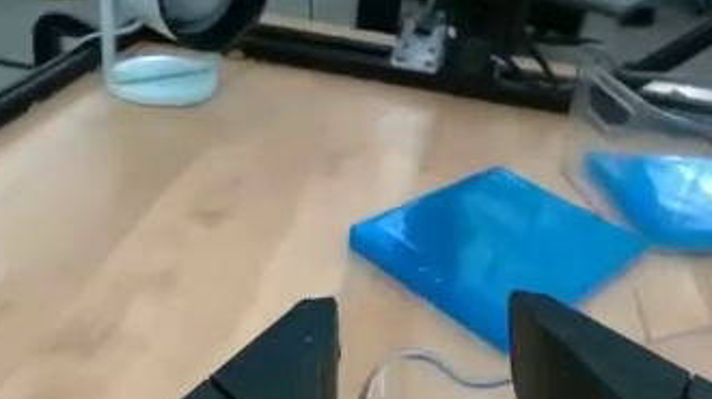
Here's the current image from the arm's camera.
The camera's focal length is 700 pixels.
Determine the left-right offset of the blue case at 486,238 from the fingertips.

My estimate is 7.9 cm right.

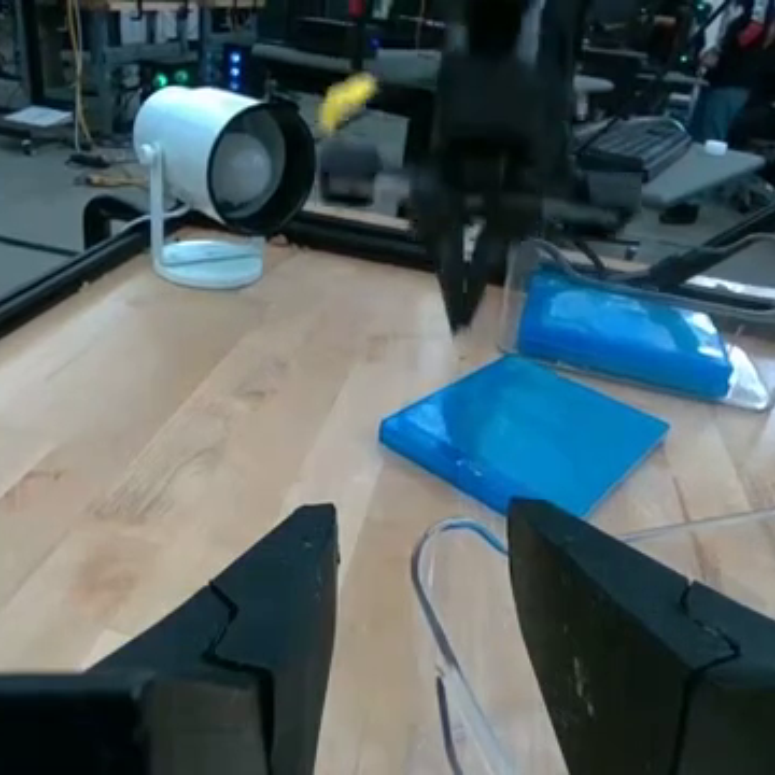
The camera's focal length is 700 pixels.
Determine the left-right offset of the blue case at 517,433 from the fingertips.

My estimate is 9.9 cm right.

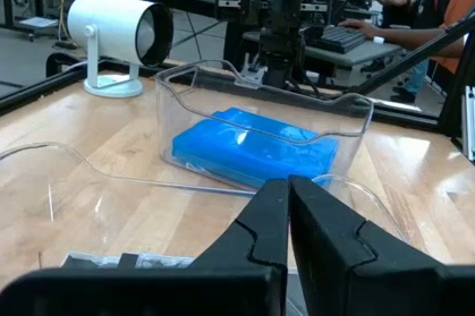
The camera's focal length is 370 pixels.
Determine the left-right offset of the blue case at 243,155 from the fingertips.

My estimate is 2.0 cm left.

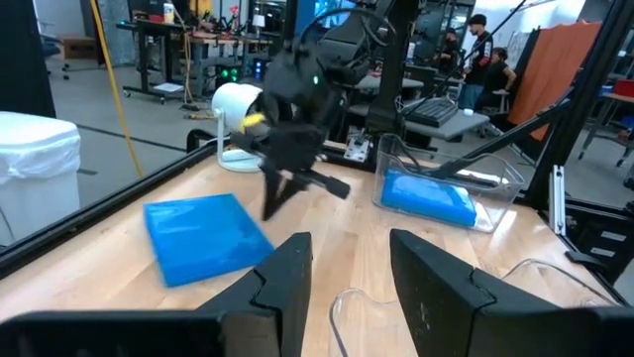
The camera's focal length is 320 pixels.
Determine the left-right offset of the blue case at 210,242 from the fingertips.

My estimate is 15.6 cm left.

